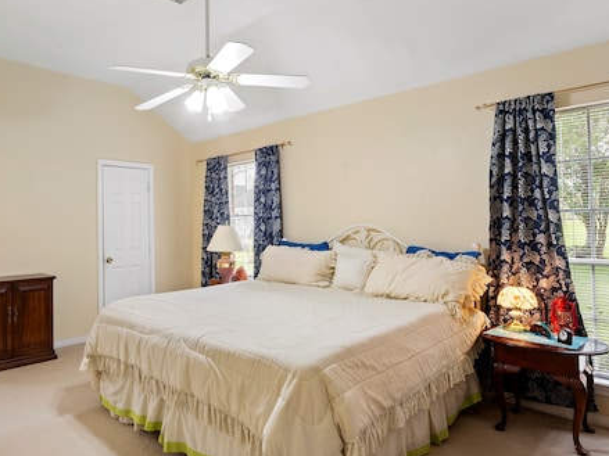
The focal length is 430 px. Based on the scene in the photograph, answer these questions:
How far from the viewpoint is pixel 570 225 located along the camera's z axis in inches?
129

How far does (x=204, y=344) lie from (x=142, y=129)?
3.86 meters

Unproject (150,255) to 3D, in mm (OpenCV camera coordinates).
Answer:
(-2032, 363, 5389)

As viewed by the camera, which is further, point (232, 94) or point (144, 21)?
point (144, 21)

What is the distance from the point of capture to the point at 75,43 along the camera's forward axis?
3.80 meters

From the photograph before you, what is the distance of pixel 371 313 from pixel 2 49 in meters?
4.16

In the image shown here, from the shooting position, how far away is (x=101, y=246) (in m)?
4.84

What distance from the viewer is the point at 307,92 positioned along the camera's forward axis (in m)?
4.30

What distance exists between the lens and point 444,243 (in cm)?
372

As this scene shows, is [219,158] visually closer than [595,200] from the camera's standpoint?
No

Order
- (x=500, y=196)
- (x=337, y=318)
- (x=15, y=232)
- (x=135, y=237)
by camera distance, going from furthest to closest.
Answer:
(x=135, y=237) > (x=15, y=232) > (x=500, y=196) > (x=337, y=318)

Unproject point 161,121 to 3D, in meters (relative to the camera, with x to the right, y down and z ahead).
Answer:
(-1.92, -1.42, 5.47)

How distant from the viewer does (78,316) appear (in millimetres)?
4612

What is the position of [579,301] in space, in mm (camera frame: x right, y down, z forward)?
(1891, 512, 3273)

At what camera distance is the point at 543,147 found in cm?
320

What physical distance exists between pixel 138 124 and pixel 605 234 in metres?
4.78

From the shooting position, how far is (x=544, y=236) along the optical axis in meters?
3.21

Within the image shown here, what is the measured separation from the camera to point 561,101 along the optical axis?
3243 mm

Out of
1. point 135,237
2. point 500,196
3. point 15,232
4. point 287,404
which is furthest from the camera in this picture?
point 135,237

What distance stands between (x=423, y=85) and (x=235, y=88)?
6.44 ft

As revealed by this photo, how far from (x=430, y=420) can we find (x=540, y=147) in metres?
2.00

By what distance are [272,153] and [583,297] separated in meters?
3.04

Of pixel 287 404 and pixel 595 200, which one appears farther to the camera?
pixel 595 200
